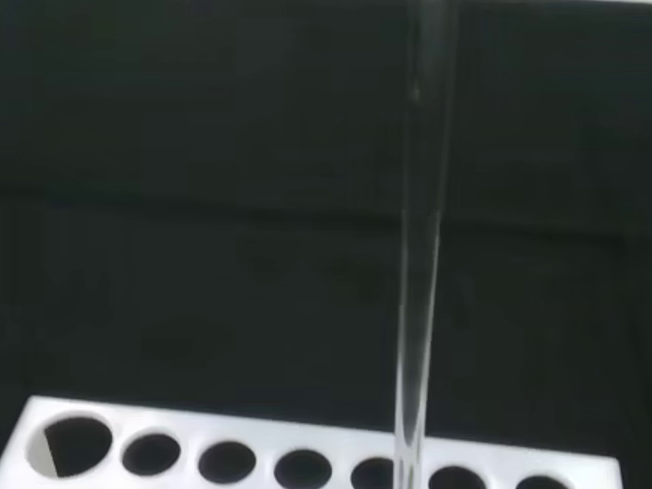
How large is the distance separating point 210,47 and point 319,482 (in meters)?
0.486

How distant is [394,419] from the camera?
0.465 m

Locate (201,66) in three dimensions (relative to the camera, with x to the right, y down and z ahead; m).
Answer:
(-0.098, -0.140, 0.726)

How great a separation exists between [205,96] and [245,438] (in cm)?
39.9

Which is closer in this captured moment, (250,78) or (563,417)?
(563,417)

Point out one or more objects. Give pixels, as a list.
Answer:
- rod (420, 250)

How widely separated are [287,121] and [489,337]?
245 millimetres

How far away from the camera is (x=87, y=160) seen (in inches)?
24.67

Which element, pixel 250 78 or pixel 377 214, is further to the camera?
pixel 250 78

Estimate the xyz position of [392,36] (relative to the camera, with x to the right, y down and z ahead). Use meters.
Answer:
(0.056, -0.174, 0.771)

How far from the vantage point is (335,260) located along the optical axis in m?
0.555

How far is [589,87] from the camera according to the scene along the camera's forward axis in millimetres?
717

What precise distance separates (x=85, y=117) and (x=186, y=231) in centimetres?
15.2

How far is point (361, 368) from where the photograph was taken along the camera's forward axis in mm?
489

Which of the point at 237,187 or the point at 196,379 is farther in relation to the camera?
the point at 237,187

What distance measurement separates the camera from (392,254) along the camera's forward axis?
56.0cm

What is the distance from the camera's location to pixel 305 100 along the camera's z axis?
692 millimetres

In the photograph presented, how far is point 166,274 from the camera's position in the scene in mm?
542
